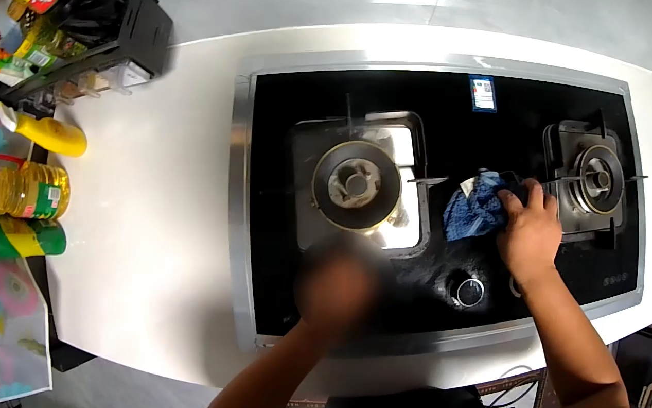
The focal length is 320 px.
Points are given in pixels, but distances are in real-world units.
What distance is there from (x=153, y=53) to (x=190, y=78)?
0.342 ft

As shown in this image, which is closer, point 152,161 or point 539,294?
point 539,294

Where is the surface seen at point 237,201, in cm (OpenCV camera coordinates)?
(-13.6, -0.2, 47.4)

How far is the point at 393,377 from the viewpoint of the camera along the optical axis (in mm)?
465

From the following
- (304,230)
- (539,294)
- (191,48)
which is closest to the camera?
(539,294)

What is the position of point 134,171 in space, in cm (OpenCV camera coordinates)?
(-33.9, -5.1, 48.2)

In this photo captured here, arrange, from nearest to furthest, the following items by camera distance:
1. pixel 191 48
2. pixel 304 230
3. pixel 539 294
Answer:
pixel 539 294, pixel 304 230, pixel 191 48

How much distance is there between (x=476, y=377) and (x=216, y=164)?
54.3 centimetres

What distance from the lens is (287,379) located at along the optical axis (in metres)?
0.354

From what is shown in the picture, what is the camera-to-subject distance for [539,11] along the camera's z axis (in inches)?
14.01

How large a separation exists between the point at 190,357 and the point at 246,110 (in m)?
0.422

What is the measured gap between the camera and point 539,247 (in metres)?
0.317

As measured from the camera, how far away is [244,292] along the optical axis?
45.7cm

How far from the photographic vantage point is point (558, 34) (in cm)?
39.5

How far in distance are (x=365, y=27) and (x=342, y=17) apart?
43mm

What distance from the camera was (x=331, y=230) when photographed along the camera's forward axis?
43.5 centimetres

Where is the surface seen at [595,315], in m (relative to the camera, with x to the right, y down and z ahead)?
(0.513, 0.232, 0.424)

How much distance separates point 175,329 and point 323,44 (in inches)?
20.82

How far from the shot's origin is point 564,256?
1.365 ft

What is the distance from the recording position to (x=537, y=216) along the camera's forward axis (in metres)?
0.324

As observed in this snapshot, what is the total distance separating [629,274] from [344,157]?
1.975 ft
